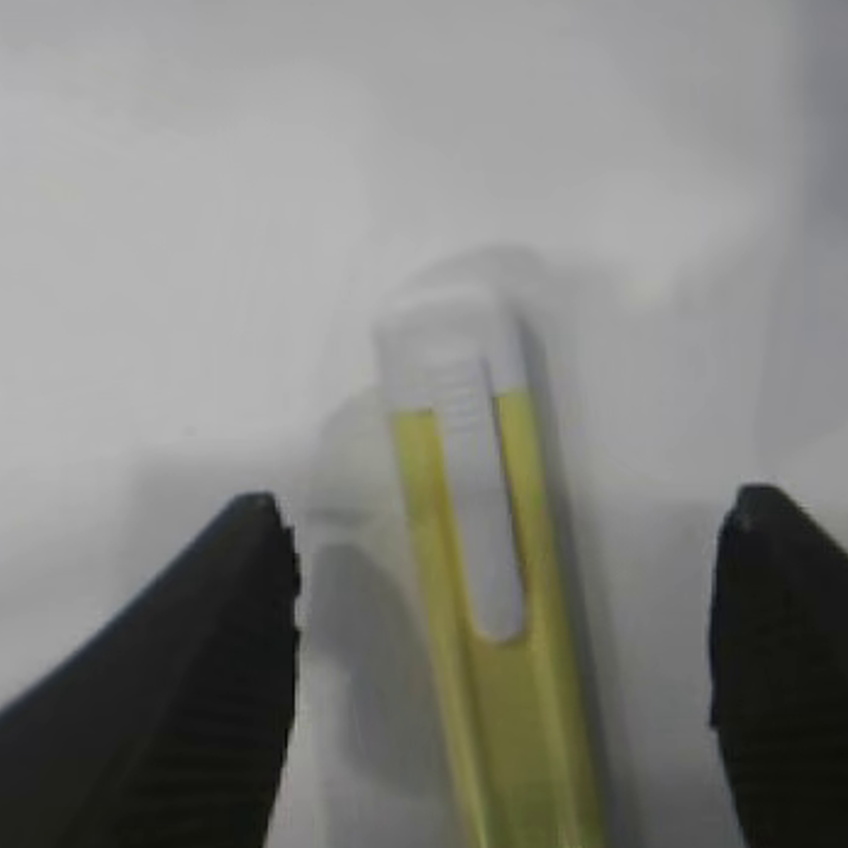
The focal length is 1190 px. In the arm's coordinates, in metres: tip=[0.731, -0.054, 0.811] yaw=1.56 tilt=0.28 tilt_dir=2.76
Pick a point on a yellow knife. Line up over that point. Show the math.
Yellow knife: at (503, 639)
Spot straight below the gripper: (491, 500)
Gap right in the image ~ 0.000 m
Gap up in the image ~ -0.014 m
Image right, in the arm's axes = (cos(yaw), sin(yaw)) = (cos(1.56), sin(1.56)) = (0.011, 1.000)
Image up, in the arm's axes = (-sin(yaw), cos(yaw)) = (-1.000, 0.011)
Move = gap right * image right + gap up * image up = 0.000 * (0.011, 1.000) + (-0.014) * (-1.000, 0.011) = (0.014, 0.000) m
New position = tip + move = (0.731, -0.054) + (0.014, 0.000) = (0.745, -0.054) m
Distance to move = sqrt(0.014**2 + 0.000**2) = 0.014 m
Already lined up (within 0.02 m)? 0.014 < 0.02, so yes
